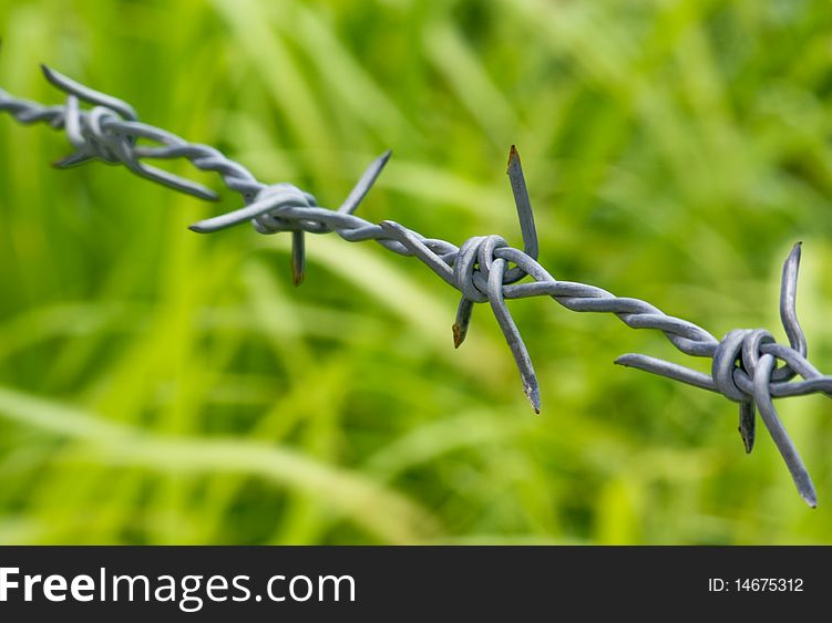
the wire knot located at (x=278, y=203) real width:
13 millimetres
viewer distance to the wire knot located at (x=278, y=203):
412 millimetres
